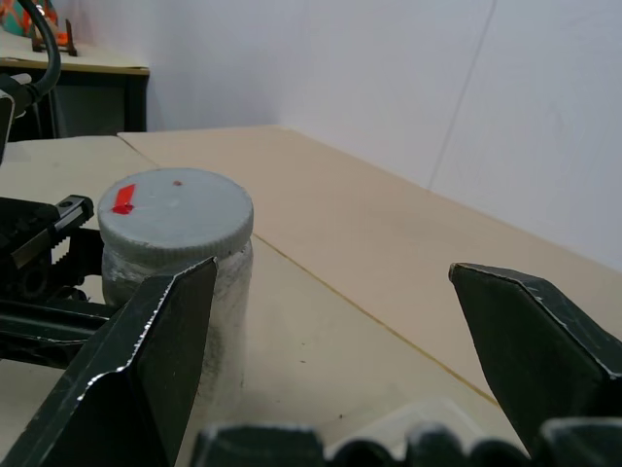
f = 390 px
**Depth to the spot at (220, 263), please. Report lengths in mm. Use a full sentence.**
Along the camera's viewing axis, the spot at (220, 263) is 131 millimeters out.

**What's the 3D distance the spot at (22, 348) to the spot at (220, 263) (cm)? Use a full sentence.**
In the real scene, the spot at (22, 348) and the spot at (220, 263) are separated by 6.4 centimeters, point to point.

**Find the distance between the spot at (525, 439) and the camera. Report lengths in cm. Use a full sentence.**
Measured from the camera, the spot at (525, 439) is 7.3 centimeters away.

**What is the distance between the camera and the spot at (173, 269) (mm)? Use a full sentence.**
The distance from the camera to the spot at (173, 269) is 83 millimeters.

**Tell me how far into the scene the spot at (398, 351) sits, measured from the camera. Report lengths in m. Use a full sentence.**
From the viewpoint of this photo, the spot at (398, 351) is 0.316 meters away.

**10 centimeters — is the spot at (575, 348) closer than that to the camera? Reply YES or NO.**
YES

